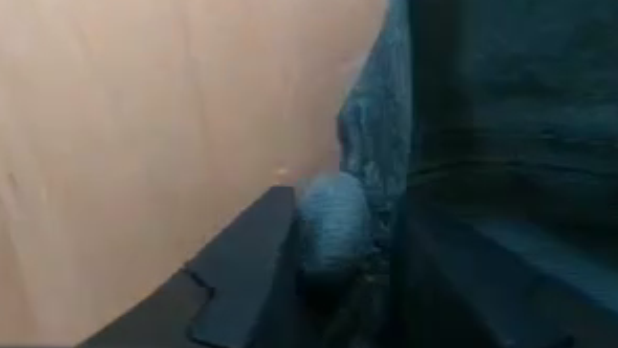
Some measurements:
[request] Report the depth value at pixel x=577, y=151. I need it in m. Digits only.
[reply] 0.098
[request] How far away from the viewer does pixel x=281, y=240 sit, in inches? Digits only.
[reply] 3.3
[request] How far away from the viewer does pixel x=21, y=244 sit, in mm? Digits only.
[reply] 108
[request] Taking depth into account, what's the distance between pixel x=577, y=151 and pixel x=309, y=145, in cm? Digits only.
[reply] 3.9
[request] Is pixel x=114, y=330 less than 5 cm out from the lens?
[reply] No
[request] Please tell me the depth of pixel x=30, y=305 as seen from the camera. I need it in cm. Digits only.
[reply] 11.0
